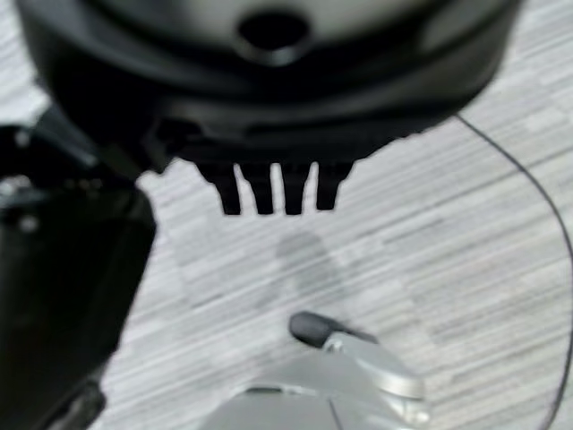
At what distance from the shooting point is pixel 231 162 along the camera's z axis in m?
0.083

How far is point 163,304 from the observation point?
2.244 ft

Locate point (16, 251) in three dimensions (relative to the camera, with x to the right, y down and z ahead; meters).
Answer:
(-0.067, 0.007, 0.066)

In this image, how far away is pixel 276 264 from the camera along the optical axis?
64.8cm

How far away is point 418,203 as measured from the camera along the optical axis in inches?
24.48

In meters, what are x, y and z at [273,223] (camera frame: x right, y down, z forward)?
(-0.031, -0.002, 0.666)

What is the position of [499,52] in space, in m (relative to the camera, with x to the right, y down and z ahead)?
(0.051, -0.041, 0.064)

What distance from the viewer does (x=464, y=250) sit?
1.951ft

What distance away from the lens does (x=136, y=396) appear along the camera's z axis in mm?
657

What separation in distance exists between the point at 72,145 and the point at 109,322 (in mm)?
52

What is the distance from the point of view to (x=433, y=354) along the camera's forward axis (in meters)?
0.574

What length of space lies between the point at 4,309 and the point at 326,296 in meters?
0.592

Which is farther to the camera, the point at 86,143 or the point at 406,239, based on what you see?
the point at 406,239

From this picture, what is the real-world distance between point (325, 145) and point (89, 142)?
56 millimetres

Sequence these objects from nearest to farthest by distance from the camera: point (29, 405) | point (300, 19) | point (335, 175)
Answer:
point (300, 19), point (29, 405), point (335, 175)

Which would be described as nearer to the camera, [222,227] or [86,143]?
[86,143]

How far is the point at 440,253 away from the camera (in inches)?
23.62

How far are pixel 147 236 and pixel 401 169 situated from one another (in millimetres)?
656

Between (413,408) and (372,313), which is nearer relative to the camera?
(413,408)

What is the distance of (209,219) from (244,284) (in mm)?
189

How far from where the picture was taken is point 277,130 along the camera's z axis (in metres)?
0.063

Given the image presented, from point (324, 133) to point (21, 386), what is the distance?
0.099 metres

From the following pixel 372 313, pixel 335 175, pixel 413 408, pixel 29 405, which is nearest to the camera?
pixel 29 405
